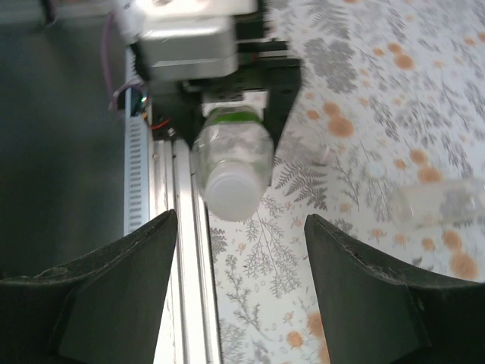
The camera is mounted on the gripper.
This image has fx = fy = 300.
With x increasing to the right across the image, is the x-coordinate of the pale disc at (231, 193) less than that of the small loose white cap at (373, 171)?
yes
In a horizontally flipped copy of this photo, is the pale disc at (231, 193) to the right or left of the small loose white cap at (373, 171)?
right
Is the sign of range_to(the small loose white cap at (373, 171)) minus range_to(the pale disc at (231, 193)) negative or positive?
positive
